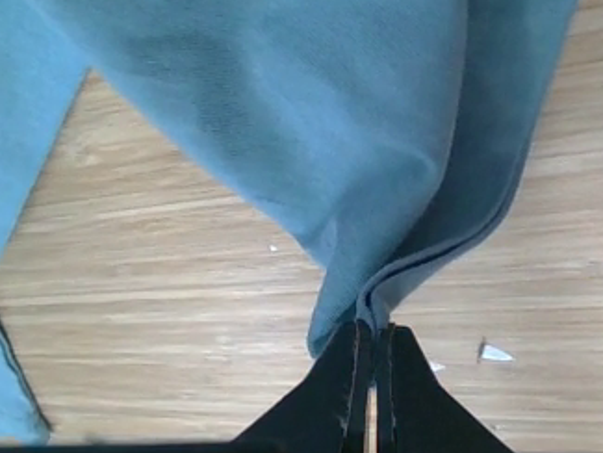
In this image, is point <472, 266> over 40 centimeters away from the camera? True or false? false
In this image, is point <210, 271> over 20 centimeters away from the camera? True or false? true
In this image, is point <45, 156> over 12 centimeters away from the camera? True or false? true
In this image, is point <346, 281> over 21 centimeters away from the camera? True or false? false
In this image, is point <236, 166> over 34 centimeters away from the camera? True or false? false
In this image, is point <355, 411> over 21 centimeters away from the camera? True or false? false
